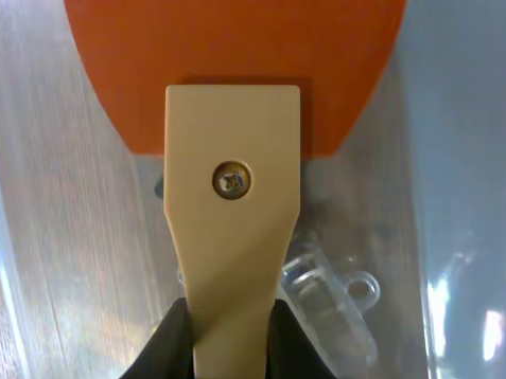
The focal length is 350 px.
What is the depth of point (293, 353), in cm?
6.4
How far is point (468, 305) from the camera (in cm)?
20.1
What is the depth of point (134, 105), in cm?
8.0
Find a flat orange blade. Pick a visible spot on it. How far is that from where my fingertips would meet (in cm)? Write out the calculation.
Where the fingertips would meet: at (226, 315), depth ≈ 9.5 cm
Flat orange blade: at (230, 64), depth ≈ 7.7 cm
Ahead = object depth - fingertip depth = 7.7 - 9.5 = -1.8 cm
Right of the fingertips ≈ 0.1 cm
Down from the fingertips ≈ -6.3 cm
Total distance = √(ahead² + right² + down²) = √((-1.8)² + 0.1² + (-6.3)²) = 6.6 cm
